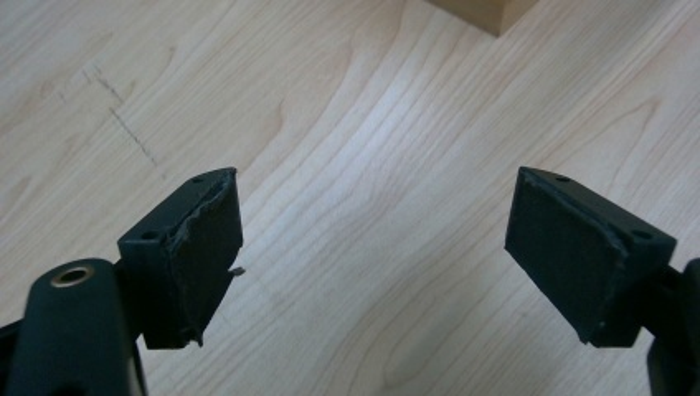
At what distance from the camera does the surface at (563, 25) appear?
A) 32cm
B) 62cm
C) 17cm
Answer:
C
Of the two, the surface at (639, 108) and the surface at (101, 226), which is closest to the camera?
A) the surface at (639, 108)
B) the surface at (101, 226)
Answer:
A
Judging from the image, how far is the surface at (380, 180) from the surface at (644, 22)?
A) 9cm
B) 5cm
C) 14cm
D) 7cm
Answer:
C
Estimate the distance that separates the surface at (93, 134) and the surface at (563, 25).
A) 26cm
B) 39cm
C) 58cm
D) 18cm
Answer:
A
Find the depth of the surface at (93, 134).
A) 21cm
B) 12cm
C) 6cm
Answer:
A
Using depth, how far is the surface at (639, 108) from the surface at (101, 226)?
A) 56cm
B) 26cm
Answer:
B
What's farther from the viewpoint: the surface at (165, 180) or the surface at (380, 180)?
A) the surface at (380, 180)
B) the surface at (165, 180)
Answer:
B
